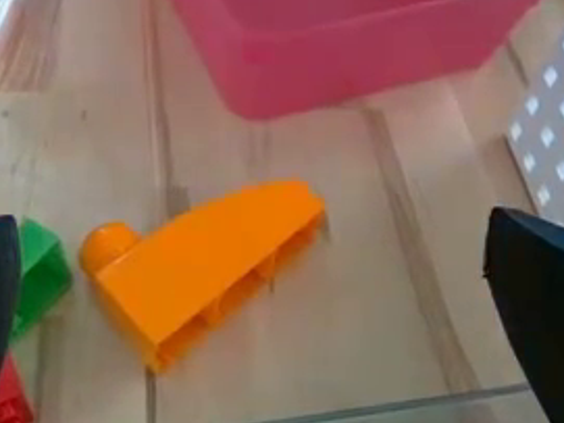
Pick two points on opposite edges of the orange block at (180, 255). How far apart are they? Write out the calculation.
True size ≈ 8.6 cm
Endpoints: (111, 315), (266, 183)
Size in the image = √((266 − 111)² + (315 − 183)²) = 204 px
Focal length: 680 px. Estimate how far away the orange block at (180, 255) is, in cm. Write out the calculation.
Depth = focal length × true size / size in the image = 680 × 8.6 / 204 = 28.7 cm
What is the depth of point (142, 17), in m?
0.405
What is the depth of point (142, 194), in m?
0.324
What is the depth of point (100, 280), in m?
0.262
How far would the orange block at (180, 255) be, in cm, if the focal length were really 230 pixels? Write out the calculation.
Depth = focal length × true size / size in the image = 230 × 8.6 / 204 = 9.7 cm
